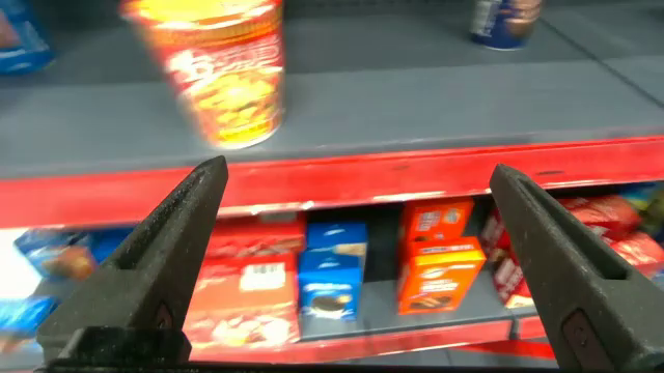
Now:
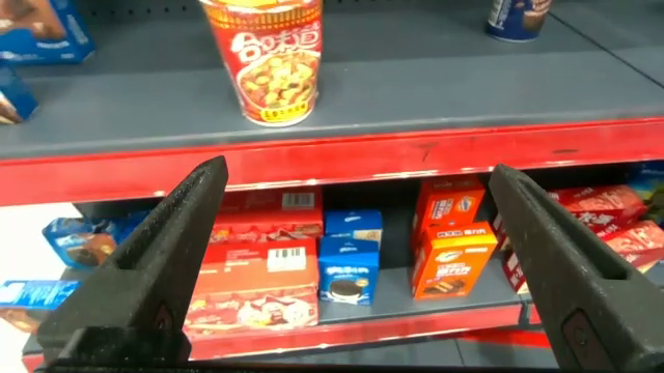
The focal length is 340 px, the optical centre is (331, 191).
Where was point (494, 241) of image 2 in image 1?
[482, 258]
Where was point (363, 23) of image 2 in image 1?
[344, 29]
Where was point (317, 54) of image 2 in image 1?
[279, 69]
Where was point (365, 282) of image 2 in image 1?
[348, 298]
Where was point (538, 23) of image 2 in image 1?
[528, 30]
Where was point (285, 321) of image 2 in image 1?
[264, 339]
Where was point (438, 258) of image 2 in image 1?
[423, 274]
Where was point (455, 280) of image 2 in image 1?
[442, 295]
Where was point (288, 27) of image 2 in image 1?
[242, 42]
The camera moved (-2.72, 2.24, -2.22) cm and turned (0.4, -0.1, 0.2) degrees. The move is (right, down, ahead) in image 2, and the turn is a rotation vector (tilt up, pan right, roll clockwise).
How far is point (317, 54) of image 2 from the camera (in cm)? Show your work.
Match in image 1: (279, 69)
Lens distortion: small
Corrected for the turn = (279, 69) rotated by (-0.4, 0.1, -0.2) degrees = (279, 72)
Parallax in x = 279 − 317 = -38 px
Pixels from centre = 279 − 331 = -52 px
Depth = (focal length × move right − pixels from centre × move ahead) ÷ parallax = (340 × (-2.72) − (-52) × (-2.22)) ÷ (-38) = (-924.8 − 115.44) ÷ (-38) = -1040.24 ÷ (-38) = 27.4 cm
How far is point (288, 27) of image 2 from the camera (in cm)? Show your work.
Match in image 1: (242, 42)
Lens distortion: small
Corrected for the turn = (242, 42) rotated by (-0.4, 0.1, -0.2) degrees = (242, 45)
Parallax in x = 242 − 288 = -46 px
Pixels from centre = 242 − 331 = -89 px
Depth = (focal length × move right − pixels from centre × move ahead) ÷ parallax = (340 × (-2.72) − (-89) × (-2.22)) ÷ (-46) = (-924.8 − 197.58) ÷ (-46) = -1122.38 ÷ (-46) = 24.4 cm
